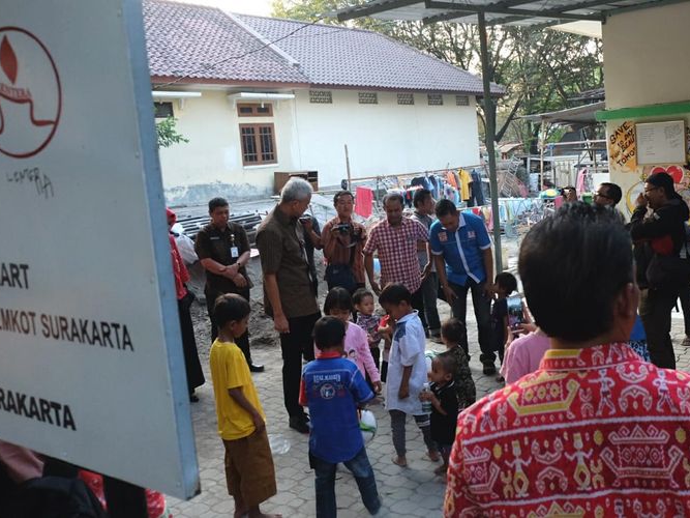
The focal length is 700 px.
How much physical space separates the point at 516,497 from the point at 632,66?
8745mm

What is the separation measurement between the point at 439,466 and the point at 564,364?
12.1 ft

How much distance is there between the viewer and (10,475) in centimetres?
228

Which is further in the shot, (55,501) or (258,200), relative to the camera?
(258,200)

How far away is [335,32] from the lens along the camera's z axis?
28306 millimetres

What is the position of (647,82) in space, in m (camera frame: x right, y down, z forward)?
(3.80, -2.22, 8.79)

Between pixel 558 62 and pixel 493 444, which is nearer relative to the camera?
pixel 493 444

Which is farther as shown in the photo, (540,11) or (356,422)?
(540,11)

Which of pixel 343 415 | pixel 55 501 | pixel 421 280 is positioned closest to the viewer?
pixel 55 501

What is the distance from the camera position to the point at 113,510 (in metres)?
1.61

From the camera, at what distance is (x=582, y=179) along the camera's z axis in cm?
1586

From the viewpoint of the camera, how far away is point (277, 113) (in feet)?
72.9

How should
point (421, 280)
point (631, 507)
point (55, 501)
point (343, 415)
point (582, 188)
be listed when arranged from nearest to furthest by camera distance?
point (631, 507) → point (55, 501) → point (343, 415) → point (421, 280) → point (582, 188)

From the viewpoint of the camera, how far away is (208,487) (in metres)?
4.88

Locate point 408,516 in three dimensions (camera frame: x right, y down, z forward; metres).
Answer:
(0.38, 1.54, 4.22)

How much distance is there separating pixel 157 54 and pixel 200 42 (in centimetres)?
237

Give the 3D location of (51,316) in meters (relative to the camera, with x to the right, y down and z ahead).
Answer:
(-0.63, 0.12, 1.53)

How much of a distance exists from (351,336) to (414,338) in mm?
751

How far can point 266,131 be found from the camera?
22.0 metres

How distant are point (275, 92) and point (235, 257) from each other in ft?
51.6

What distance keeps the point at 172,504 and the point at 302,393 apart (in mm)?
1329

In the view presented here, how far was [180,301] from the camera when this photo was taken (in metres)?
6.40

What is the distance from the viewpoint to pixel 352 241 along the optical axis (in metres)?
6.57
